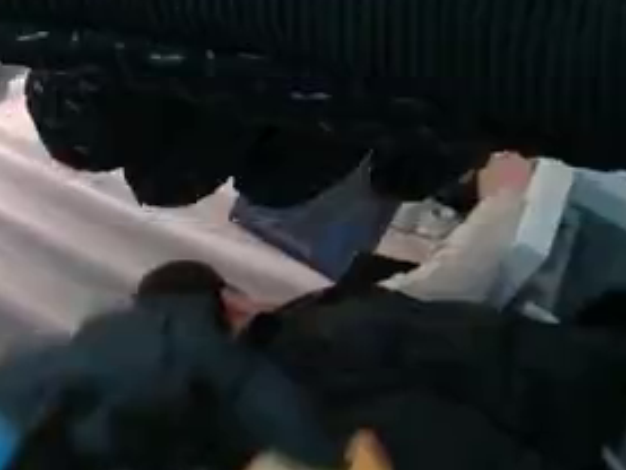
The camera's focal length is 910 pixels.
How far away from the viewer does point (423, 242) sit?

About 1.94 m.

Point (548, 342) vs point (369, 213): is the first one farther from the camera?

No.

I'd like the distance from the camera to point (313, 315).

About 1.30 m.

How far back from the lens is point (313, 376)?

About 1.26 m.

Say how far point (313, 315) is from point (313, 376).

About 0.09 m.

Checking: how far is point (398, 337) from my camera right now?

About 1.22 m.

